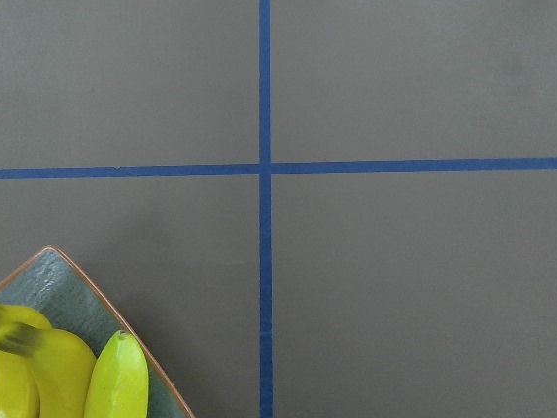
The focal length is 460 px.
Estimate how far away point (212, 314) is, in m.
0.375
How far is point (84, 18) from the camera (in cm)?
46.2
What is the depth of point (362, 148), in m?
0.402
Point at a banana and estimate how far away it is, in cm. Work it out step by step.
Pixel: (119, 383)
Edges: (92, 374), (147, 374)
Span in pixels = 147 - 92 = 55 px
Actual span ≈ 3.6 cm
Depth = focal length × actual span / span in pixels = 460 × 3.6 / 55 = 30.1 cm
